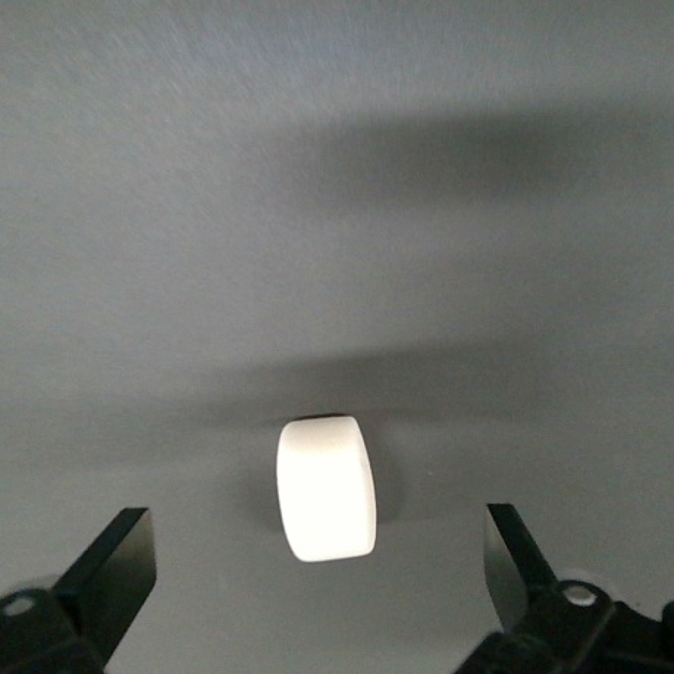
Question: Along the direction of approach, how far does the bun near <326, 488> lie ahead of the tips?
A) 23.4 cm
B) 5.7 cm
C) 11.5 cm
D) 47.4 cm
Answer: B

